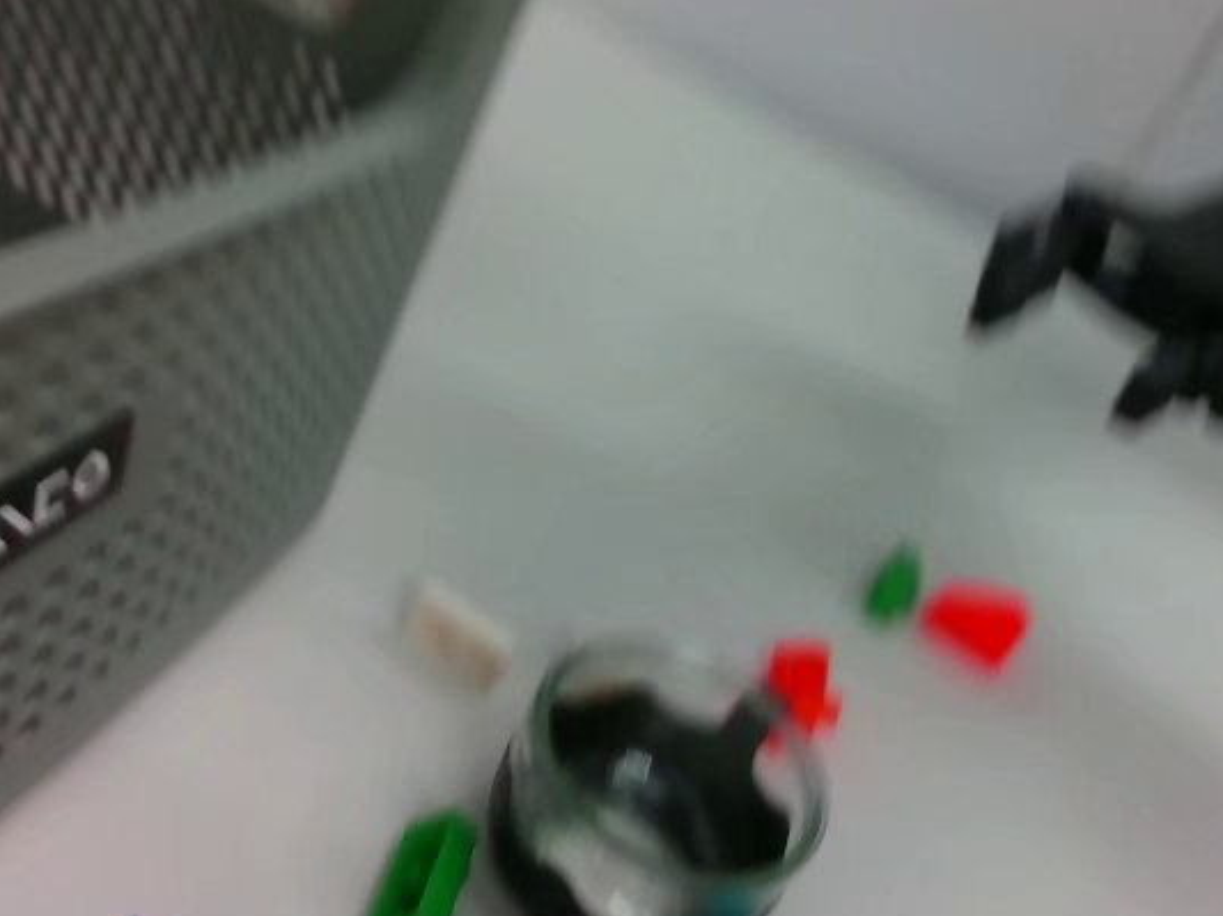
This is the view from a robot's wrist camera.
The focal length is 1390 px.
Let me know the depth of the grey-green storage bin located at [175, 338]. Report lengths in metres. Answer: 0.248 m
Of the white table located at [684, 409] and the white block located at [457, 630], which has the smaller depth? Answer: the white block
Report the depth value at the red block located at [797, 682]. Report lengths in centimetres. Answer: 41.9 cm
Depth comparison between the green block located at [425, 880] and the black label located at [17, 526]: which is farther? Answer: the green block
